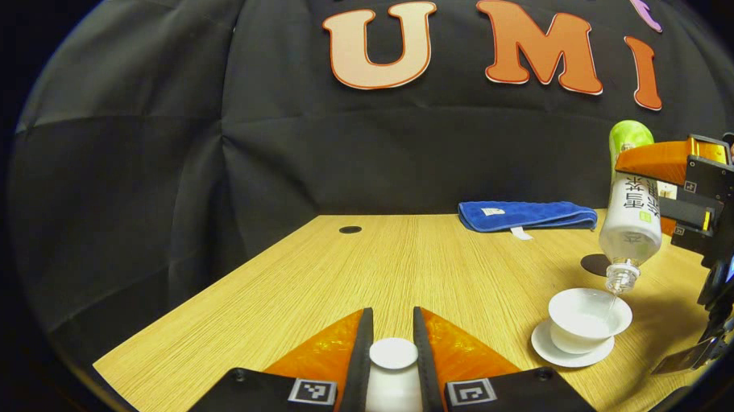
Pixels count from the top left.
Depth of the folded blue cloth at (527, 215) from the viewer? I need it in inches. 21.6
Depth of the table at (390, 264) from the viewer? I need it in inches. 16.9
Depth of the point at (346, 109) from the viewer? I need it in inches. 25.1
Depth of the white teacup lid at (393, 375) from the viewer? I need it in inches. 3.4
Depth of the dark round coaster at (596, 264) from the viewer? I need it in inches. 11.8
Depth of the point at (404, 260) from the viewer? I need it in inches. 17.6
